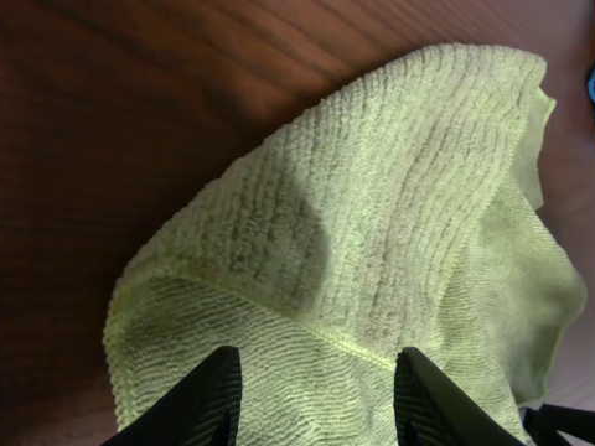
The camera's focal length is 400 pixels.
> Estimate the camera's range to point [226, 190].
Roughly 4.7 inches from the viewpoint.
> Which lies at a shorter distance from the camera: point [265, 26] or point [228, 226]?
Closer: point [228, 226]
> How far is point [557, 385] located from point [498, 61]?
Best guess: 10.5 inches.
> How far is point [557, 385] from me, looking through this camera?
Depth: 12.6 inches.
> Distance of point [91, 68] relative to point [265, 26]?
Approximately 2.5 inches.
